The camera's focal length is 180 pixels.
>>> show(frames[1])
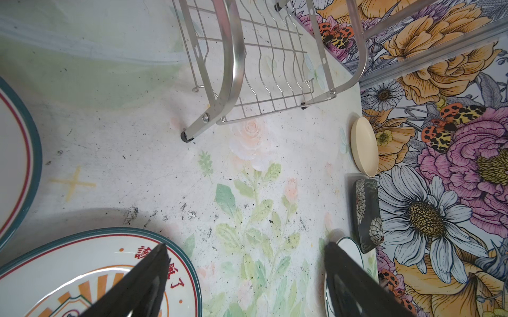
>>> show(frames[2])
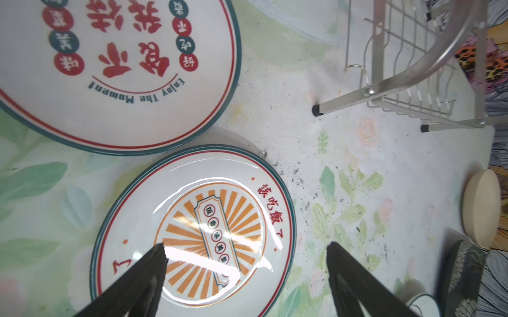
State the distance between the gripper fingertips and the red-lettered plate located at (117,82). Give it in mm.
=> 171 millimetres
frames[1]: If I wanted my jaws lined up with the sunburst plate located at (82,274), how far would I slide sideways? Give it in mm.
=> left by 153 millimetres
